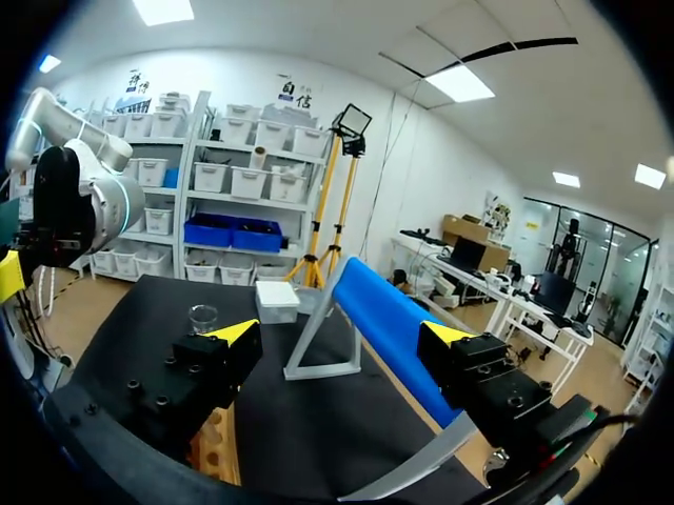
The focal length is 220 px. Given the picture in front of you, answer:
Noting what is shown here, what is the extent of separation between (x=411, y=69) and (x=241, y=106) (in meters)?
1.737

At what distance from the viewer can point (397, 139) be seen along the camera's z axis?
2.534 meters

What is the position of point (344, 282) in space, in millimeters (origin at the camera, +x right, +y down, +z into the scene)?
(5, 54, 328)

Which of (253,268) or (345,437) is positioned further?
(253,268)

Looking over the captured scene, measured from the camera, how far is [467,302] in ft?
9.703

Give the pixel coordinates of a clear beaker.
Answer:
(202, 314)

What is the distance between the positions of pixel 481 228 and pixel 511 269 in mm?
1781

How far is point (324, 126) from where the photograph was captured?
2.173m

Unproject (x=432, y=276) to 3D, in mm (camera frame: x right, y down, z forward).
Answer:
(1252, 412, 2877)

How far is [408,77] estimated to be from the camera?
6.173 feet

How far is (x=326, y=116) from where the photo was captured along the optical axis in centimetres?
214.6

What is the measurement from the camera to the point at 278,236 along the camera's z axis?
5.846 feet

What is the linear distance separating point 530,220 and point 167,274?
6936 mm

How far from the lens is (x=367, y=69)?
6.335 ft

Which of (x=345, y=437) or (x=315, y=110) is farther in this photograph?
(x=315, y=110)

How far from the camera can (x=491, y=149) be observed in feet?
10.263

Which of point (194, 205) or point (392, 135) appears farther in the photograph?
point (392, 135)

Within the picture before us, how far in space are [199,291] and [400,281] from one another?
163.1cm

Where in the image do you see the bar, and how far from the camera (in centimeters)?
(390, 317), 22.6 centimeters
